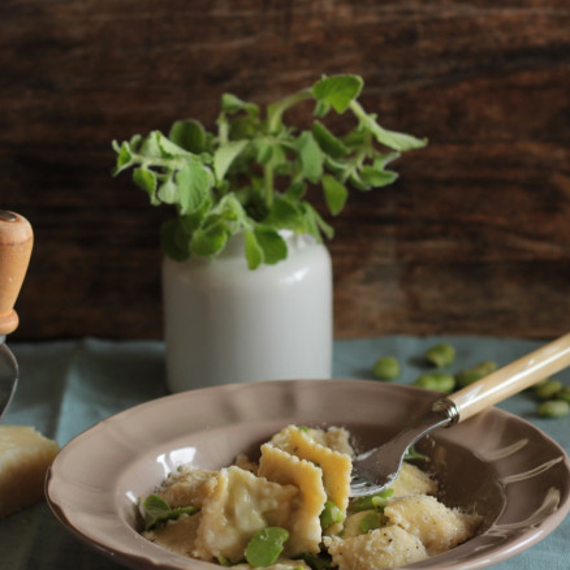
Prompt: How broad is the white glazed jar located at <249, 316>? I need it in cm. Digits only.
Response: 9.6

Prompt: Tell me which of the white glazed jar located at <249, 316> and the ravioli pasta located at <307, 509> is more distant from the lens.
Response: white glazed jar

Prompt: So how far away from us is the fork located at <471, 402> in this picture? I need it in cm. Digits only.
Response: 84.3

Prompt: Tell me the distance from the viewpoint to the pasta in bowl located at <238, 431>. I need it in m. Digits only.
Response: 0.867

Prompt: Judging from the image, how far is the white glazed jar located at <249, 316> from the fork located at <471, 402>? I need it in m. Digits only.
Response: 0.163

